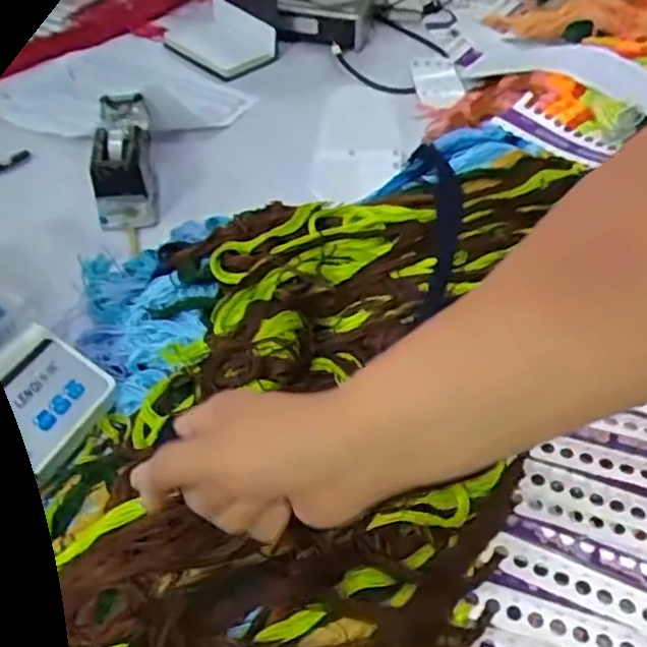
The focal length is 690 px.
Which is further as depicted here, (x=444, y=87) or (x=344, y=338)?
(x=444, y=87)

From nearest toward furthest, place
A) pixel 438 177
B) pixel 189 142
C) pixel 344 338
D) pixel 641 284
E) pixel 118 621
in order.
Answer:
pixel 641 284, pixel 118 621, pixel 344 338, pixel 438 177, pixel 189 142

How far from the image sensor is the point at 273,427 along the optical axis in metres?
0.321

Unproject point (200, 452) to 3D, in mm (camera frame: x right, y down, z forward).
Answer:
(-60, 63, 335)

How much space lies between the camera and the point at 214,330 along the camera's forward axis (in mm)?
533

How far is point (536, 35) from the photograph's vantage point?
3.299 feet

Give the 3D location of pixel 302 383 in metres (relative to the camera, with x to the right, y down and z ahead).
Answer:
(-0.014, 0.041, 0.475)

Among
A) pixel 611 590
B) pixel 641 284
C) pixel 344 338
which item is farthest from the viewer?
pixel 344 338

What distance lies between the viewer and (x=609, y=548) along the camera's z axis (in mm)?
464

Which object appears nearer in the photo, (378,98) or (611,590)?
(611,590)

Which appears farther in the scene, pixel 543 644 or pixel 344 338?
pixel 344 338

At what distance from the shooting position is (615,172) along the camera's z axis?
291mm

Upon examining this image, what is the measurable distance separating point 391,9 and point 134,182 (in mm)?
535

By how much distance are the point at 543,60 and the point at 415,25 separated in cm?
20.6

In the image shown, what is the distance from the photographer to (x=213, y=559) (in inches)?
15.71

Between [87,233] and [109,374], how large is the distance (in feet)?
0.729

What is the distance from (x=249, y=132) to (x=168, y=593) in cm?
61.9

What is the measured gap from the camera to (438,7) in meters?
1.085

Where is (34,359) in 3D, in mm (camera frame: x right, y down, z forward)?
(-225, 28, 534)

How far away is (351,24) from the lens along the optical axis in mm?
988

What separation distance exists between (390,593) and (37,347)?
32.6 cm

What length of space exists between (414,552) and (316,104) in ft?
2.135

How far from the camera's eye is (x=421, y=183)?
0.677 m
